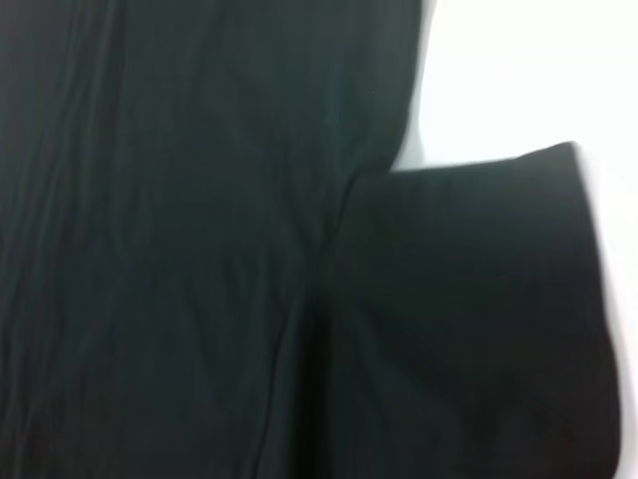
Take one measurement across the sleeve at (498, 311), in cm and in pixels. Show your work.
True size ≈ 10.6 cm
Edges: (319, 311), (604, 311)
Size in pixels = 604 − 319 = 285 px
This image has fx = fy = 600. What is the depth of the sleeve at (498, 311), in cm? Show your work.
Distance = focal length × true size / size in pixels = 600 × 10.6 / 285 = 22.3 cm
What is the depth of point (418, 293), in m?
0.226
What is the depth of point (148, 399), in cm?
28.9
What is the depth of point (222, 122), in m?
0.312
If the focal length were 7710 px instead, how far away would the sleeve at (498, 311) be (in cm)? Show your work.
Distance = focal length × true size / size in pixels = 7710 × 10.6 / 285 = 286.8 cm
